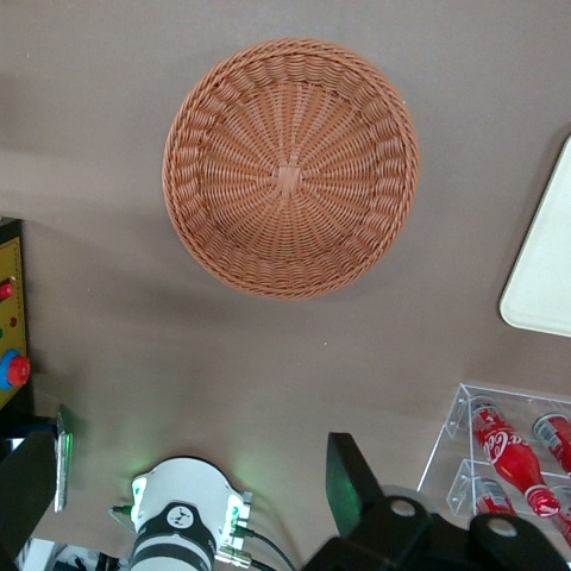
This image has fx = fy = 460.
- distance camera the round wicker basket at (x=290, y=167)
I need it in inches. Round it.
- 22 inches
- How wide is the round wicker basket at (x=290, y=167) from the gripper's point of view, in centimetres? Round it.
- 29 centimetres
